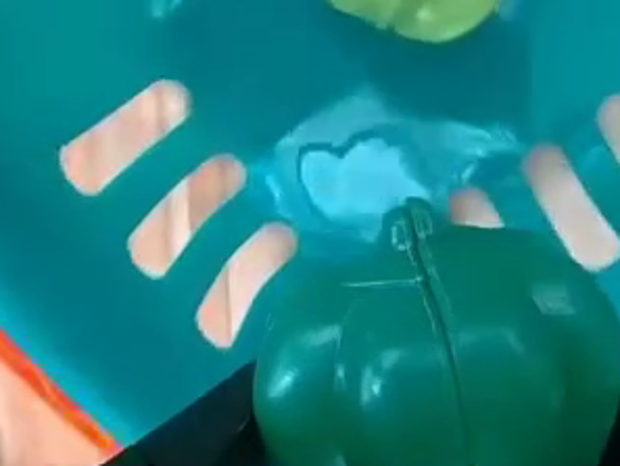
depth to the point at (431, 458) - 0.07 metres
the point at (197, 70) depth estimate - 0.21 metres
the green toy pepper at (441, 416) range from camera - 0.07 metres
